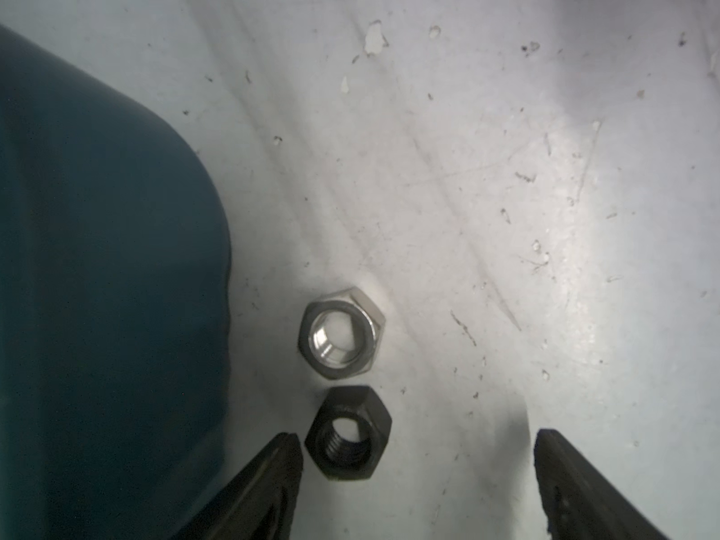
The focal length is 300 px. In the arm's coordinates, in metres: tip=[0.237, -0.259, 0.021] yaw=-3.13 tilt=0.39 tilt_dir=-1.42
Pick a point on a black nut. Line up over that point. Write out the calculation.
Black nut: pixel (348, 433)
Where the gripper would land: (405, 427)
Error right in the picture ≈ -0.020 m
Error up in the picture ≈ -0.001 m
Picture right, in the arm's axes = (cos(yaw), sin(yaw)) = (cos(-3.13), sin(-3.13)) = (-1.000, -0.012)
Picture up, in the arm's axes = (-sin(yaw), cos(yaw)) = (0.012, -1.000)
Move = error right · picture right + error up · picture up = -0.020 · (-1.000, -0.012) + (-0.001) · (0.012, -1.000) = (0.020, 0.001) m
Goal = tip + move = (0.237, -0.259) + (0.020, 0.001) = (0.257, -0.258) m
Distance to move = √(0.020² + 0.001²) = 0.02002 m
Lined up before moving (within 0.02 m)? 0.02002 ≥ 0.02, so no
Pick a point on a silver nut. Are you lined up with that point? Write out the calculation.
Silver nut: pixel (342, 333)
Where the gripper would land: (405, 427)
Error right in the picture ≈ -0.021 m
Error up in the picture ≈ 0.031 m
Picture right, in the arm's axes = (cos(yaw), sin(yaw)) = (cos(-3.13), sin(-3.13)) = (-1.000, -0.012)
Picture up, in the arm's axes = (-sin(yaw), cos(yaw)) = (0.012, -1.000)
Move = error right · picture right + error up · picture up = -0.021 · (-1.000, -0.012) + 0.031 · (0.012, -1.000) = (0.021, -0.031) m
Goal = tip + move = (0.237, -0.259) + (0.021, -0.031) = (0.258, -0.290) m
Distance to move = √(0.021² + (-0.031)²) = 0.037 m
Lined up (within 0.02 m)? 0.037 ≥ 0.02, so no
